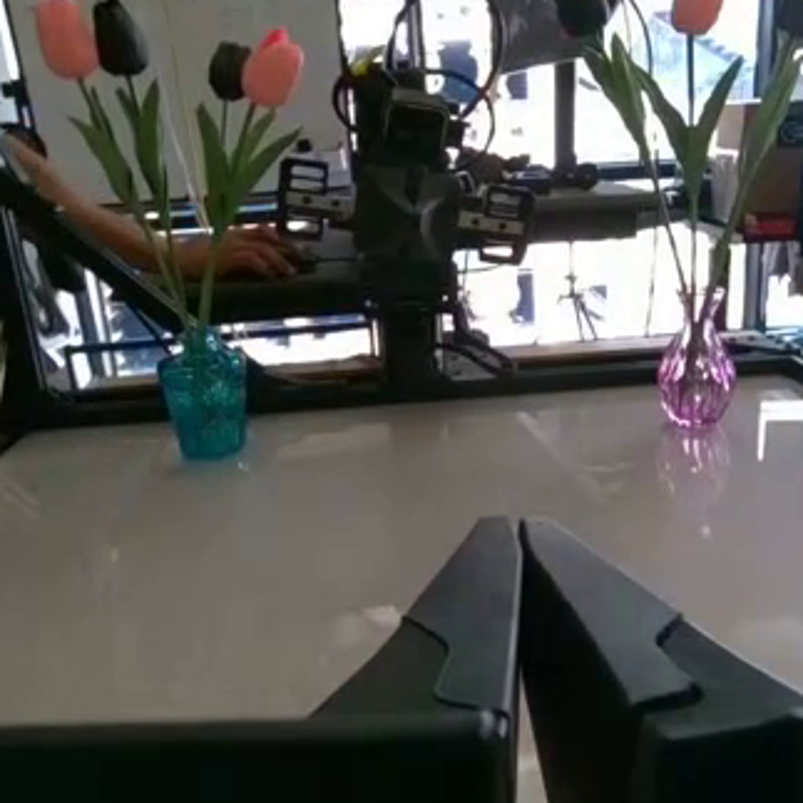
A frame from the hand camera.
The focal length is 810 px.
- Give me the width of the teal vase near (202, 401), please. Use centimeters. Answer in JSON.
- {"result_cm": 6.4}
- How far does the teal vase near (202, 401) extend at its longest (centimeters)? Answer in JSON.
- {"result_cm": 10.6}
